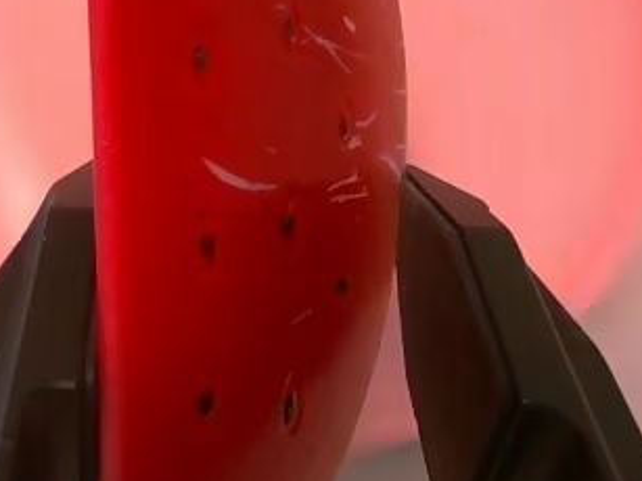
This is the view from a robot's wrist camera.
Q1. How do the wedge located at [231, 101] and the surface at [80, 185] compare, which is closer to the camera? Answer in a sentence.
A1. Of the wedge located at [231, 101] and the surface at [80, 185], the lower depth value goes to the wedge located at [231, 101].

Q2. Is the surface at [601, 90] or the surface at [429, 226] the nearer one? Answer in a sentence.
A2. From the camera's viewpoint, the closer of the surface at [601, 90] and the surface at [429, 226] is the surface at [429, 226].

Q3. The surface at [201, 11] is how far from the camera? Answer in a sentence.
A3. The depth at the surface at [201, 11] is 75mm.

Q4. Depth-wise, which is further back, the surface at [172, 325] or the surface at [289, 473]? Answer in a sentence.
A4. Comparing the surface at [289, 473] and the surface at [172, 325], the more distant object is the surface at [289, 473].

